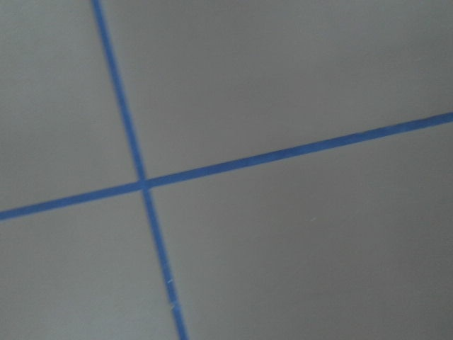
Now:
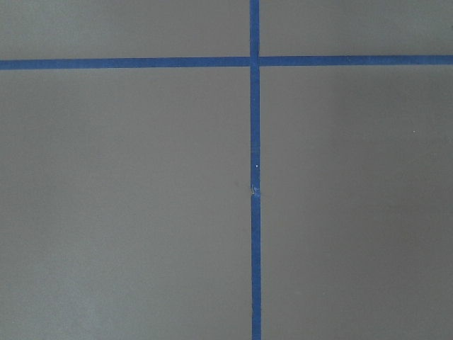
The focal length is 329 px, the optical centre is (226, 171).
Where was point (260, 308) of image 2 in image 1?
out of view
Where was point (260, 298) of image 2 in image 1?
out of view
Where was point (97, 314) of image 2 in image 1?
out of view
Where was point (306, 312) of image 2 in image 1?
out of view
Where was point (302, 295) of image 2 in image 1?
out of view
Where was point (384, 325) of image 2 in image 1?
out of view
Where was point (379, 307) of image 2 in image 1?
out of view
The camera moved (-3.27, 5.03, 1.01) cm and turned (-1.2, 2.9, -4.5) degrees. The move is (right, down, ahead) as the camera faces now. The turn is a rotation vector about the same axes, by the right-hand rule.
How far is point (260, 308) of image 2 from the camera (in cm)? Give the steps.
Same point in image 1: out of view, so can't triangulate
Depth by eye ~ 35.9 cm
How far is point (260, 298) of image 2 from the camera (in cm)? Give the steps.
Same point in image 1: out of view, so can't triangulate
Depth by eye ~ 35.8 cm
